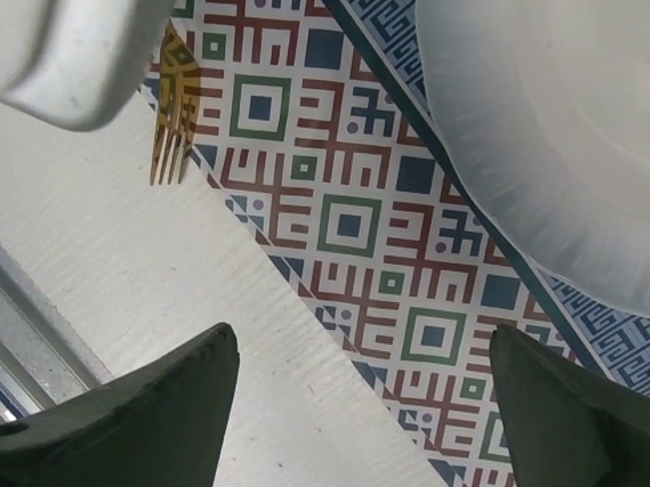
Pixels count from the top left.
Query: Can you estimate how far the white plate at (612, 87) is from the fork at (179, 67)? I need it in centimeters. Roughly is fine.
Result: Estimated: 17 centimeters.
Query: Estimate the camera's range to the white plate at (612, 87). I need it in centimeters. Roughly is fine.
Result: 19 centimeters, roughly.
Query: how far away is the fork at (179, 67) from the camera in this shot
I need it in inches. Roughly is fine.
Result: Somewhere near 8 inches.
